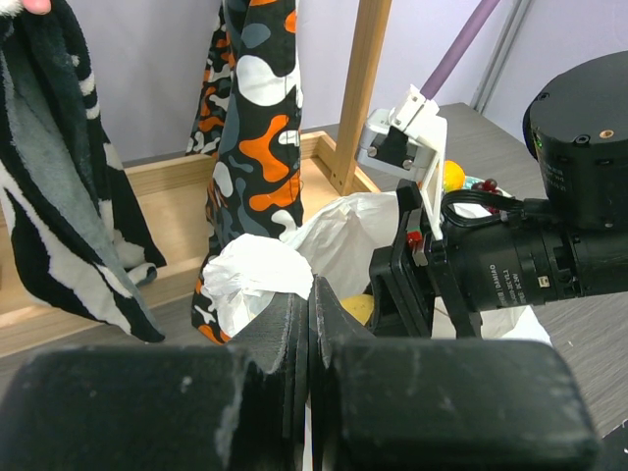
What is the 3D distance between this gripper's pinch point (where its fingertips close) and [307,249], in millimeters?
189

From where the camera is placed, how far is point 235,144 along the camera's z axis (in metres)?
0.278

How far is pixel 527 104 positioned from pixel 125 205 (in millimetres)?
901

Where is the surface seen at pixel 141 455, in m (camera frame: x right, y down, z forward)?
(-0.013, 0.016, 0.029)

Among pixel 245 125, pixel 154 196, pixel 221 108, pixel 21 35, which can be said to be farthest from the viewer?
pixel 221 108

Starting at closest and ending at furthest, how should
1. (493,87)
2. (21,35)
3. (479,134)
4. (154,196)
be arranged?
(21,35) → (154,196) → (479,134) → (493,87)

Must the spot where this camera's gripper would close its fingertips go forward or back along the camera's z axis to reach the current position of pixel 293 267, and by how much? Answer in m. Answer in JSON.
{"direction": "back", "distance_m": 0.027}

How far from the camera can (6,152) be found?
7.94 inches

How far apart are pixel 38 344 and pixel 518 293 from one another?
488 mm

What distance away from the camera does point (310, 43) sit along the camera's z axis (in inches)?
27.65

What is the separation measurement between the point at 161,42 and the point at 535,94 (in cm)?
79.7

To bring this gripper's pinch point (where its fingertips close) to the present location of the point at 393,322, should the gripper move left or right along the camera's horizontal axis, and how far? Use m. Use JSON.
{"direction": "right", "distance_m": 0.047}

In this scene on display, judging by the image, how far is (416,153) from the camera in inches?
7.71

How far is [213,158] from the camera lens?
641mm

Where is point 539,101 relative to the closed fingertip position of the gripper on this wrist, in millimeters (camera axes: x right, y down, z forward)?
(100, -77, 14)

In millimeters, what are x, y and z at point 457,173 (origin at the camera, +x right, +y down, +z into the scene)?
(236, -107, 635)

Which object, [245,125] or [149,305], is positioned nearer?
[245,125]

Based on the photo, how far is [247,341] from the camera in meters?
0.084

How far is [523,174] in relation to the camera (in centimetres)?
78.3

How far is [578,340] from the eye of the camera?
0.512 metres

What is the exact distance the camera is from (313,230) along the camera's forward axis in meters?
0.336

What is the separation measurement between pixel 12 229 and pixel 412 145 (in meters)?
0.332

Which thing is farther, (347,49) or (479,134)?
(479,134)

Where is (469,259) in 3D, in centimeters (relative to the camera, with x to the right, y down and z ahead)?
(8.5, 1.2, 21.1)

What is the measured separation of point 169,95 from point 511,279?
0.634 meters

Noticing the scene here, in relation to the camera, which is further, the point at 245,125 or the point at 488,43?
the point at 488,43

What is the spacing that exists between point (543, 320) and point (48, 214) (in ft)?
1.899
